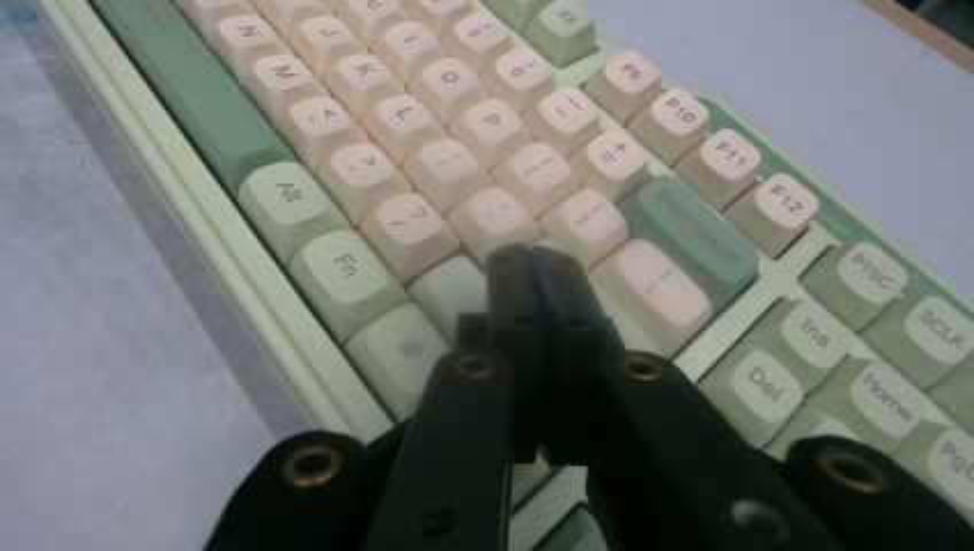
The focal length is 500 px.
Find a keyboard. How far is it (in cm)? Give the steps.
Location: (460, 138)
Edges: (148, 176), (945, 284)
Size in the image = sqrt((945 - 148)**2 + (284 - 176)**2) = 804 px
Physical size ~ 21.3 cm
Distance from the camera = focal length * physical size / size in the image = 500 * 21.3 / 804 = 13.2 cm
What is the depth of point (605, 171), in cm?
13.0
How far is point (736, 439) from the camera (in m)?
0.058
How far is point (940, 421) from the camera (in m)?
0.115
